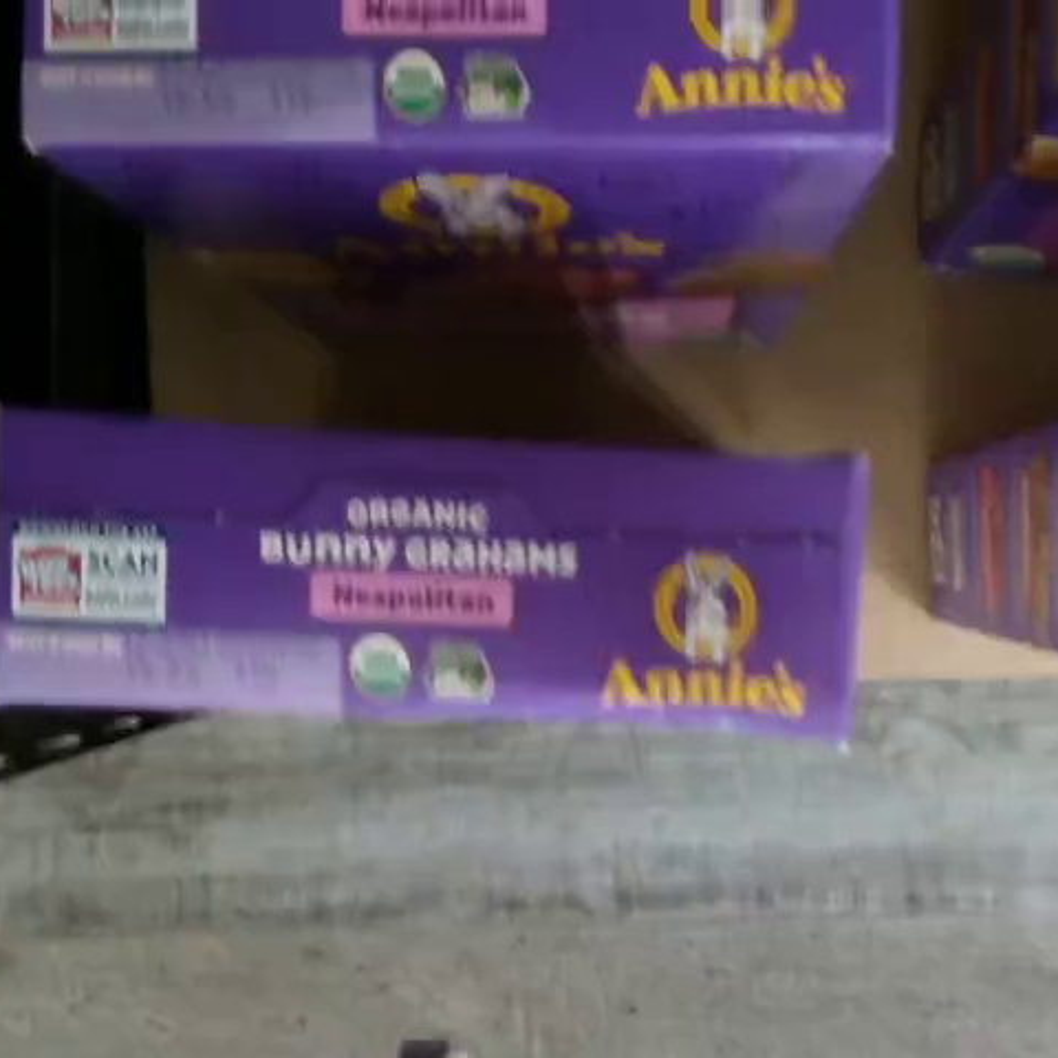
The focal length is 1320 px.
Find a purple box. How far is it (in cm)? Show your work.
Pixel: (188, 567)
Edge pixels: (421, 721), (434, 442)
Span in pixels = sqrt((434 - 421)^2 + (721 - 442)^2) = 279 px
True span ≈ 4.4 cm
Depth = focal length * true span / span in pixels = 1320 * 4.4 / 279 = 20.8 cm
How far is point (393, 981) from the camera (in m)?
0.482
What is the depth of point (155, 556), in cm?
20.8
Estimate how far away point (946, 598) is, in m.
0.376
